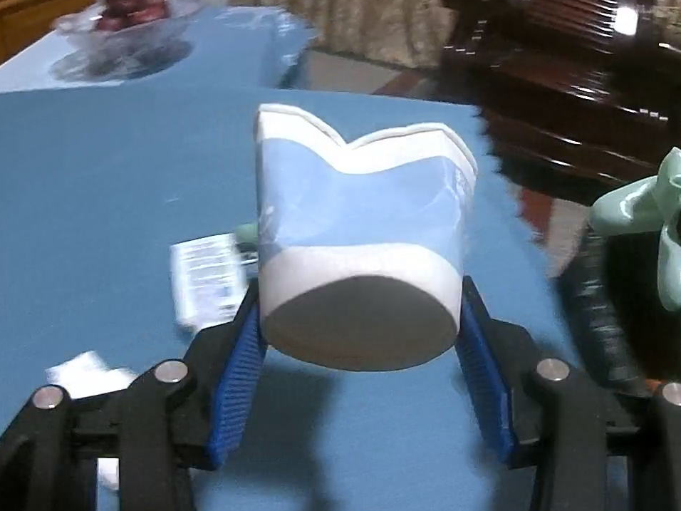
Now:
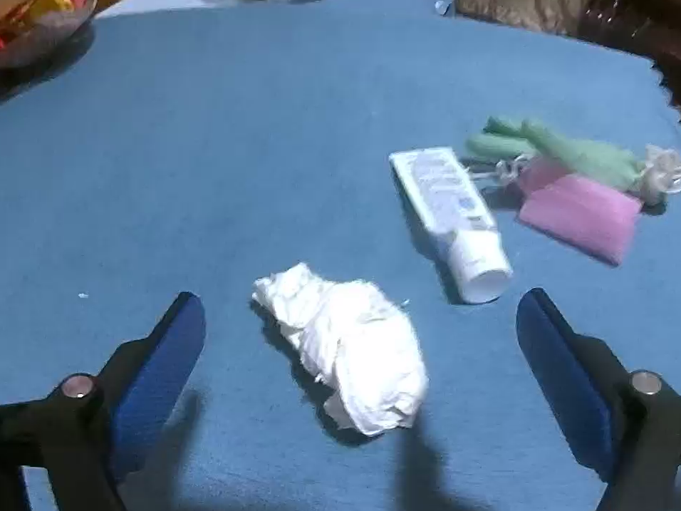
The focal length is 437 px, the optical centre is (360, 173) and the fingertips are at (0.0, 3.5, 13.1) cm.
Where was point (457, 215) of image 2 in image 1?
[212, 305]
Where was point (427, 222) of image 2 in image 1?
[185, 313]
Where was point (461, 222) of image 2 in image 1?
[212, 311]
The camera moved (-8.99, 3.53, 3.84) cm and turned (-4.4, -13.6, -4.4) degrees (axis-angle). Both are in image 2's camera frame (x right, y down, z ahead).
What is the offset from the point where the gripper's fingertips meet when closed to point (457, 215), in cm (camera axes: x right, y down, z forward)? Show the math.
In image 1: (212, 305)
Lens distortion: too large to triangulate
Depth ≈ 24.6 cm
Right of the camera = (x - centre x) * depth / focal length = (457 - 360) * 24.6 / 437 = 5.5 cm
Down from the camera = (y - centre y) * depth / focal length = (215 - 173) * 24.6 / 437 = 2.4 cm
From the fingertips = (right, down, depth) - fingertips = (5.5, 2.4, 24.6) - (0.0, 3.5, 13.1) = (5.5, -1.1, 11.5) cm
If I closed now, would that point be between the fingertips? no
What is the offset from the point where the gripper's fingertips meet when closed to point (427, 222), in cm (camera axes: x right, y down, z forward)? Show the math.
In image 1: (185, 313)
Lens distortion: too large to triangulate
Depth ≈ 23.5 cm
Right of the camera = (x - centre x) * depth / focal length = (427 - 360) * 23.5 / 437 = 3.6 cm
Down from the camera = (y - centre y) * depth / focal length = (222 - 173) * 23.5 / 437 = 2.6 cm
From the fingertips = (right, down, depth) - fingertips = (3.6, 2.6, 23.5) - (0.0, 3.5, 13.1) = (3.6, -0.9, 10.4) cm
If I closed now, would that point be between the fingertips? no
